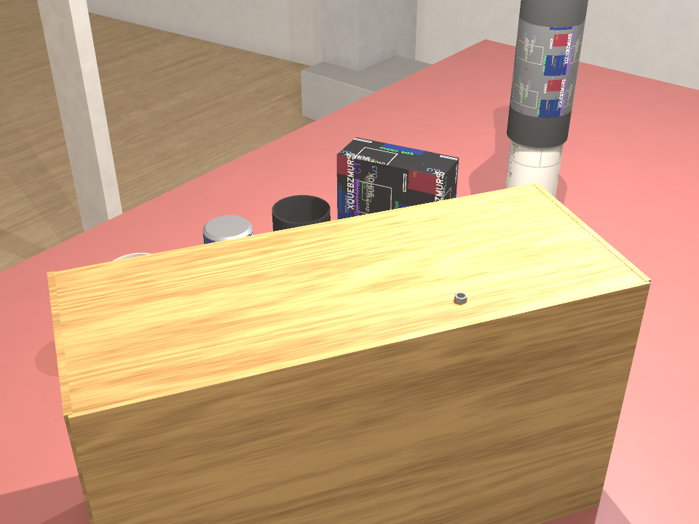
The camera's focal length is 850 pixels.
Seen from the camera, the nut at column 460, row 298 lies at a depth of 71 cm.
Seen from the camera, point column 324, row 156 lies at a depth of 158 cm.
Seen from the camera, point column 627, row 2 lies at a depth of 311 cm.
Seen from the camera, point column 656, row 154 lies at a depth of 158 cm.
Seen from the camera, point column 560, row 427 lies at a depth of 79 cm.
